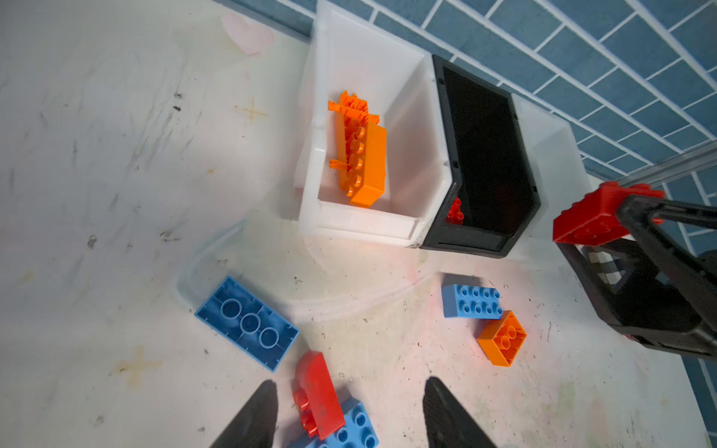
The z-distance from the camera to the blue brick at pixel [471, 301] is 0.266 m.
Taking depth into account, the blue brick at pixel [471, 301] and the orange brick at pixel [503, 339] are 0.054 m apart.
The estimated depth of the orange brick at pixel [503, 339] from the camera is 0.271 m.
